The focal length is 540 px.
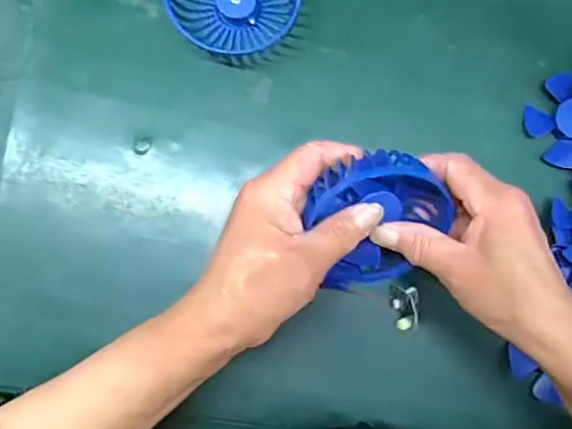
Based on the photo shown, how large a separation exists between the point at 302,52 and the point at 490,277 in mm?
224

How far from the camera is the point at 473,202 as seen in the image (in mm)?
290

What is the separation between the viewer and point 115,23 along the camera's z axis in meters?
0.410

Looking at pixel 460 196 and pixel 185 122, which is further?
pixel 185 122

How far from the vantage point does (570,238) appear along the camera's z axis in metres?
0.375

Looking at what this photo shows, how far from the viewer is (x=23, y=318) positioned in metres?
0.404

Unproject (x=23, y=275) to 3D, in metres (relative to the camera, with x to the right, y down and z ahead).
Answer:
(-0.175, 0.042, 0.407)

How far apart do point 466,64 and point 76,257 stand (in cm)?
31.5

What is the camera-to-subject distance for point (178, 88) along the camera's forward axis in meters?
0.407

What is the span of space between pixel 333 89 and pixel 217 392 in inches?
9.11

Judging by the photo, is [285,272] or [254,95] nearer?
[285,272]

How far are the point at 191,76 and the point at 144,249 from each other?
12.9cm

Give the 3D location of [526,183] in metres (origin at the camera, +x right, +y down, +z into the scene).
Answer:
(0.189, -0.024, 0.393)

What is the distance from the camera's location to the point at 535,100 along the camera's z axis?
0.391 metres

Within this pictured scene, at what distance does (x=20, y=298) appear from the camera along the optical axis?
40.6cm

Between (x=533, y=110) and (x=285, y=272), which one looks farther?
(x=533, y=110)

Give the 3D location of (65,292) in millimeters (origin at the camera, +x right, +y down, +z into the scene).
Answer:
(-147, 54, 403)

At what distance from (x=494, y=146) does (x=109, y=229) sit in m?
0.289

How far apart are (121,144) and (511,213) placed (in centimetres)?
27.3

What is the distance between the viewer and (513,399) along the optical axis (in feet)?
1.267

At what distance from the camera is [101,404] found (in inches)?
12.01
